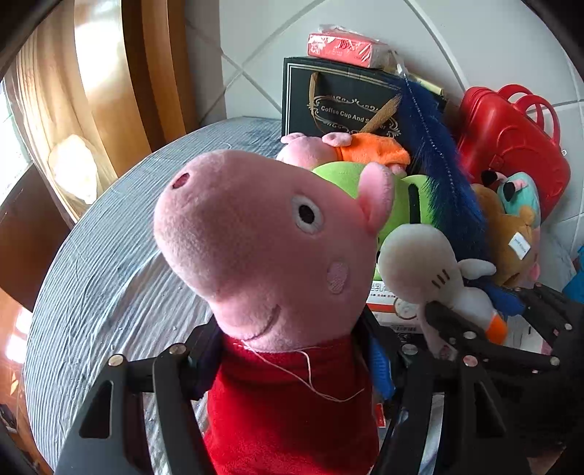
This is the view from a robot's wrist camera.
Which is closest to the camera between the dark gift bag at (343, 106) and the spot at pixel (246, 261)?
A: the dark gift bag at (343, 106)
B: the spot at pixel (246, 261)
B: the spot at pixel (246, 261)
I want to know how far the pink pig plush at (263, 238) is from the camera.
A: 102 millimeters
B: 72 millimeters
B: 72 millimeters
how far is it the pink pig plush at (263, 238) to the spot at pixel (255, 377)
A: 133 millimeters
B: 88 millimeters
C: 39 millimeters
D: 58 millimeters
D: 58 millimeters
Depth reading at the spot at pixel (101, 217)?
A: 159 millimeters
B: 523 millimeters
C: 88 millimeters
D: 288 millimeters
D: 288 millimeters
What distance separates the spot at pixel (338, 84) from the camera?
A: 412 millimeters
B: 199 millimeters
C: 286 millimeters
C: 286 millimeters
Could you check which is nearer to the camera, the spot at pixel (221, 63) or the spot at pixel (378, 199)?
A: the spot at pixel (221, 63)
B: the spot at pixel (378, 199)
B: the spot at pixel (378, 199)
